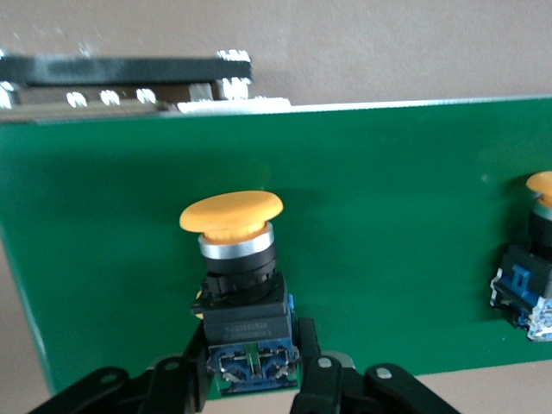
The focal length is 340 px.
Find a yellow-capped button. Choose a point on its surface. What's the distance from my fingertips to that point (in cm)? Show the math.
Where the fingertips would meet: pixel (257, 337), depth ~ 16.4 cm
Yellow-capped button: pixel (230, 217), depth ~ 11.6 cm
Forward = object depth - fingertip depth = 11.6 - 16.4 = -4.8 cm
Right of the fingertips ~ -0.6 cm
Down from the fingertips ~ -6.0 cm
Straight-line distance = sqrt(forward**2 + right**2 + down**2) = sqrt((-4.8)**2 + (-0.6)**2 + (-6.0)**2) = 7.7 cm
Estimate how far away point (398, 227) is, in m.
0.161
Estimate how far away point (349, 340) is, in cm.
17.5
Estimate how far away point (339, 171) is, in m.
0.151
